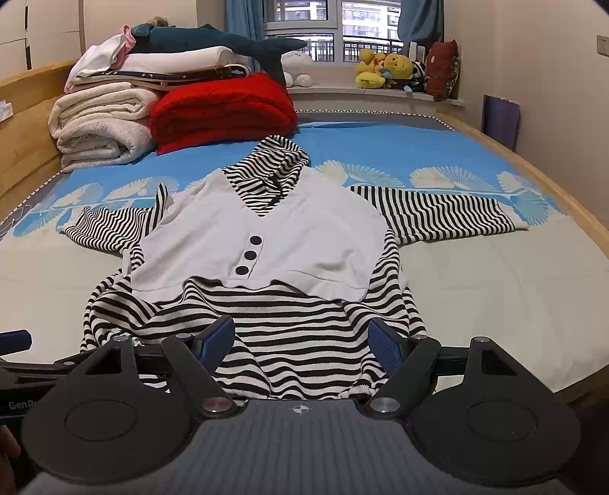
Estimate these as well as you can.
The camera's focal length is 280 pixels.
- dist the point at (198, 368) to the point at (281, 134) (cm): 107.1
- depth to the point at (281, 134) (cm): 102.0
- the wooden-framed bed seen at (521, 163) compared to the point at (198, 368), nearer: point at (198, 368)
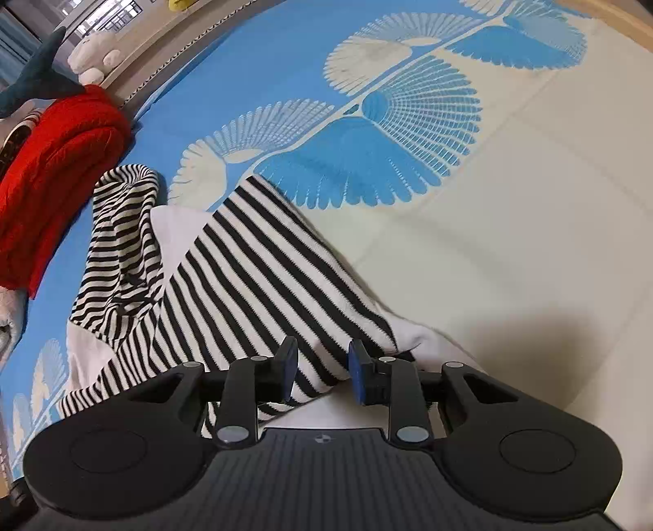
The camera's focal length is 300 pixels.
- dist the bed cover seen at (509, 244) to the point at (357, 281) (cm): 11.6
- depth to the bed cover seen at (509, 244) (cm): 18.6
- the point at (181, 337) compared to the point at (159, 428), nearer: point at (159, 428)
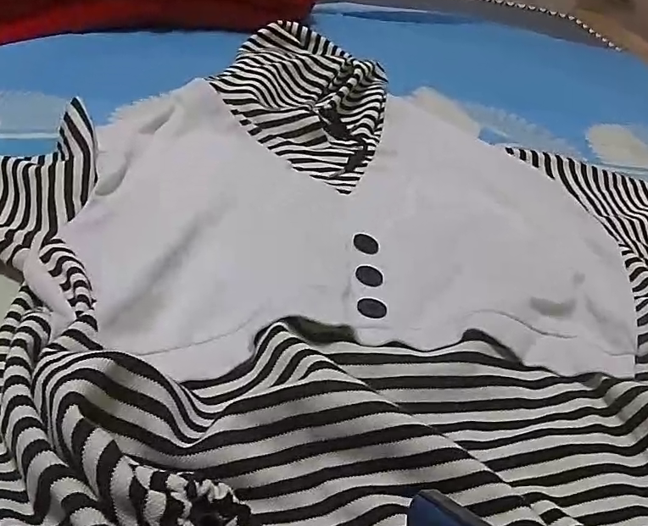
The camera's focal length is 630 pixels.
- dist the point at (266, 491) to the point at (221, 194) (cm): 30.4
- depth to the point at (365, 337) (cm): 38.3
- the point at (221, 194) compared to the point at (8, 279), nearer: point at (8, 279)
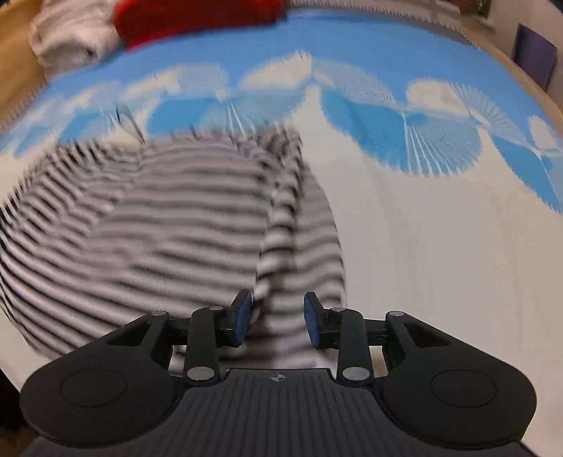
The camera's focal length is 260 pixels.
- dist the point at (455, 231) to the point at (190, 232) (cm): 25.8
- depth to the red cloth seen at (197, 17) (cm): 59.2
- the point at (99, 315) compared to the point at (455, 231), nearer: point at (99, 315)
